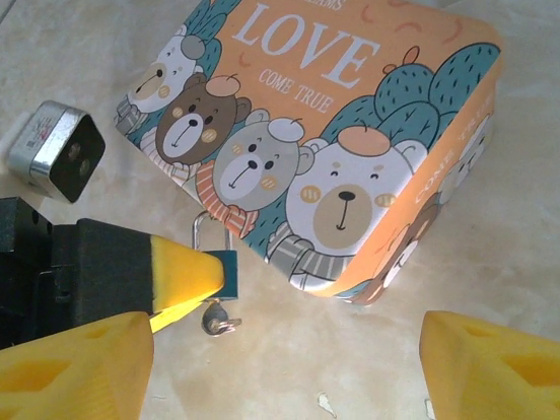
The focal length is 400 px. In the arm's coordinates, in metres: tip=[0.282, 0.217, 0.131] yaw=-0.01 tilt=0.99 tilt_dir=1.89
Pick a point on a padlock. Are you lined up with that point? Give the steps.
Padlock: pixel (215, 323)
Going straight down, the gripper lands at: (394, 355)
Offset right in the image ~ -0.093 m
Offset up in the image ~ 0.018 m
Image right, in the arm's axes = (cos(yaw), sin(yaw)) = (cos(-0.01), sin(-0.01)) = (1.000, -0.010)
Image up, in the arm's axes = (-sin(yaw), cos(yaw)) = (0.010, 1.000)
Move = offset right * image right + offset up * image up = -0.093 * (1.000, -0.010) + 0.018 * (0.010, 1.000) = (-0.093, 0.019) m
Goal = tip + move = (0.282, 0.217) + (-0.093, 0.019) = (0.189, 0.236) m
Length of the move = sqrt((-0.093)**2 + 0.019**2) = 0.095 m
Lined up (within 0.02 m)? 0.095 >= 0.02, so no
